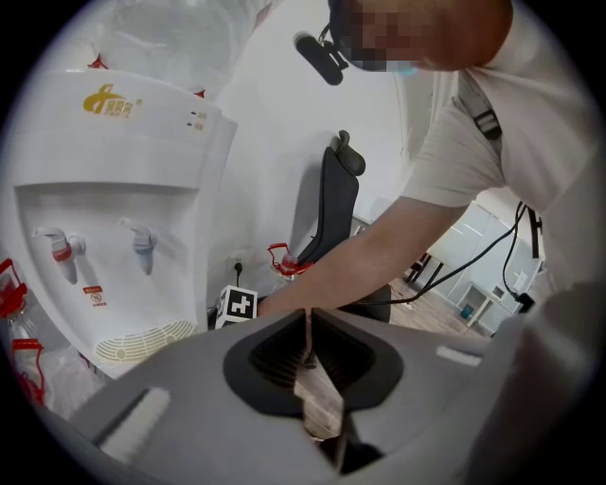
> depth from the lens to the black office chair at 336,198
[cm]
70.7 cm.
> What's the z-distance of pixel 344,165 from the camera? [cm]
70.0 cm.
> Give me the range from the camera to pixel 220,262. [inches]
21.4 in.
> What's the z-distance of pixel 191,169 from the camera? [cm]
12.6 cm.
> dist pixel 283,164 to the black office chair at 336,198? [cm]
31.4 cm.
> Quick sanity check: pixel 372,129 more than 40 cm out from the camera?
Yes.
